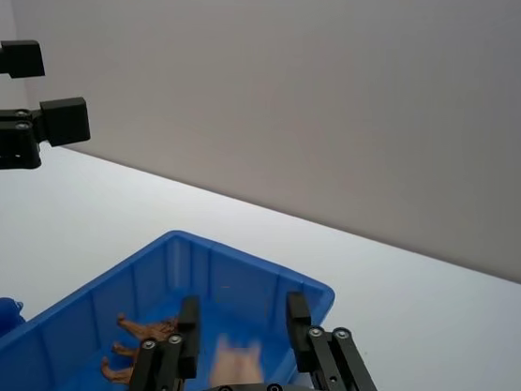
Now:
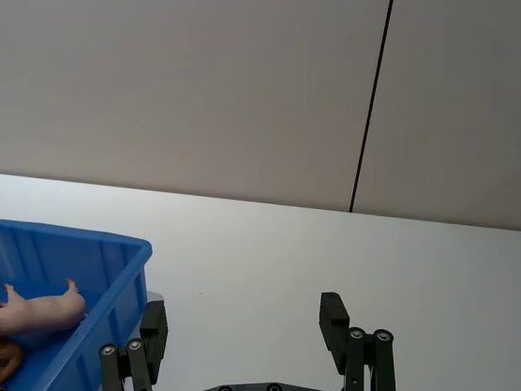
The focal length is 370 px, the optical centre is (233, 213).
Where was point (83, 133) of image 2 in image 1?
[250, 153]
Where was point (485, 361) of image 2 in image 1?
out of view
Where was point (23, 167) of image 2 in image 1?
[185, 175]
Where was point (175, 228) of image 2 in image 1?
[333, 268]
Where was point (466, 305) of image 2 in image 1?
out of view
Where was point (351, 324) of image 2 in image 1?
out of view
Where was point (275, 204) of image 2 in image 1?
[446, 263]
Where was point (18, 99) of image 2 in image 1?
[196, 113]
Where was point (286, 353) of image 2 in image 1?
out of view
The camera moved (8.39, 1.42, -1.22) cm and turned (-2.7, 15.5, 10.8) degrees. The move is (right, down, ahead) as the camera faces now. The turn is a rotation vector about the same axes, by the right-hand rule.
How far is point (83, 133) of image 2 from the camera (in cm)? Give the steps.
Same point in image 1: (250, 153)
Lens distortion: small
Without the rotation = (250, 153) rotated by (2.7, -15.5, -10.8) degrees = (135, 140)
Disparity in x = 135 − 83 = 52 px
Pixels from centre = 135 − 233 = -98 px
Depth = (focal length × move right − pixels from centre × move ahead) / disparity = (370 × 8.39 − (-98) × (-1.22)) / 52 = (3104.3 − 119.56) / 52 = 2984.74 / 52 = 57.4 cm
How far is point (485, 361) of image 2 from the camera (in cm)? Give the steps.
Same point in image 1: out of view, so can't triangulate
Depth ≈ 32.4 cm
